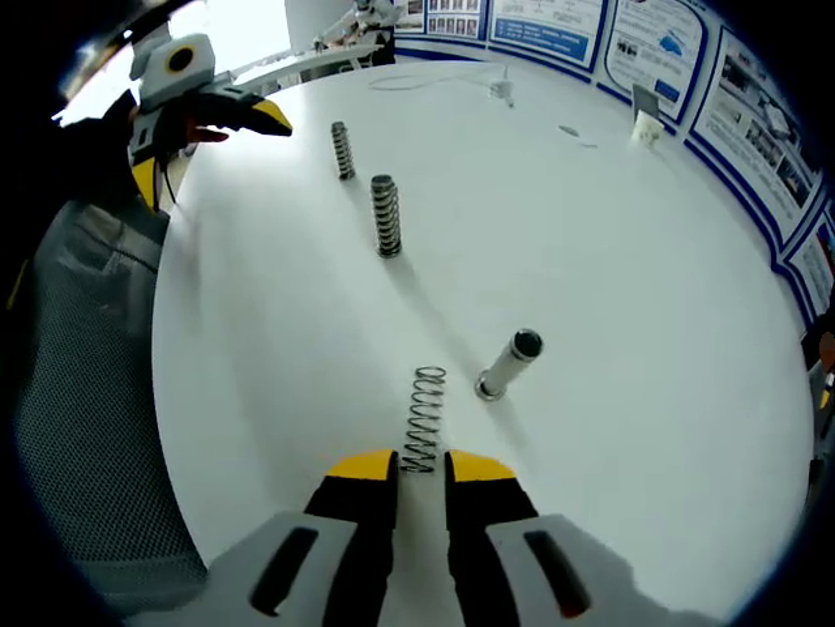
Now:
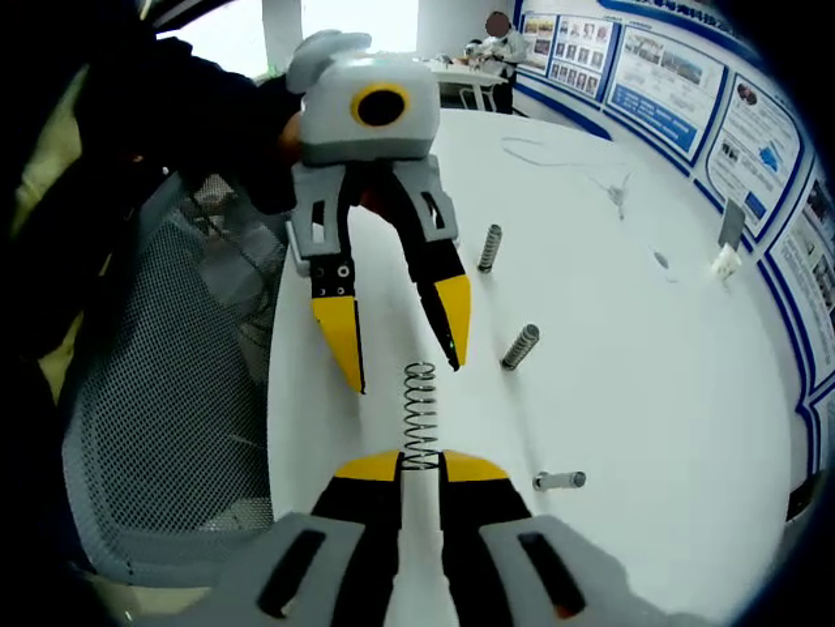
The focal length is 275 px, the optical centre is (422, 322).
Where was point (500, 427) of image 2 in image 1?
[400, 332]
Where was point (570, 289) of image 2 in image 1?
[458, 166]
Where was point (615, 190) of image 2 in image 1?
[497, 85]
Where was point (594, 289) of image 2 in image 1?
[490, 161]
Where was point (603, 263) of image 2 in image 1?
[496, 140]
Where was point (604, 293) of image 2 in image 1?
[504, 162]
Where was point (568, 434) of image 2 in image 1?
[508, 314]
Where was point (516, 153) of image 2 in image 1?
[383, 88]
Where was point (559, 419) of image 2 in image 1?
[486, 299]
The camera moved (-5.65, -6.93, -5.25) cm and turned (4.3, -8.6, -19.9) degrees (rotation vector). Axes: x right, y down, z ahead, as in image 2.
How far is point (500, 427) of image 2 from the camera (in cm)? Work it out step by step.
Match in image 1: (400, 332)
Lens distortion: too large to triangulate
Depth ≈ 20.8 cm
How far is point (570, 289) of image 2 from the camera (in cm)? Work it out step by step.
Match in image 1: (458, 166)
Lens distortion: too large to triangulate
Depth ≈ 29.0 cm
